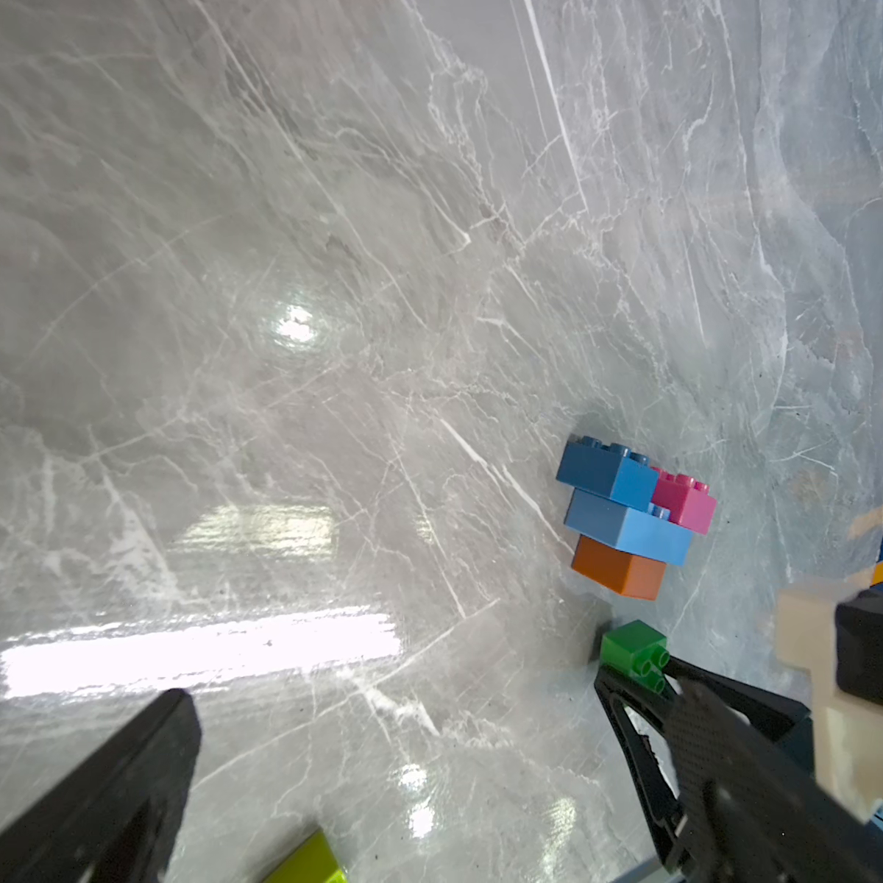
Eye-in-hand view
left-right and up-down from the gripper's centerline to the lime green brick at pixel 317,856: 4.6 centimetres to the left and 13.2 centimetres down.
end effector to the light-blue lego brick at pixel 626,528 axial: 12.3 centimetres.
the orange brick at pixel 631,575 offset from gripper (L/R): 9.4 centimetres to the right.
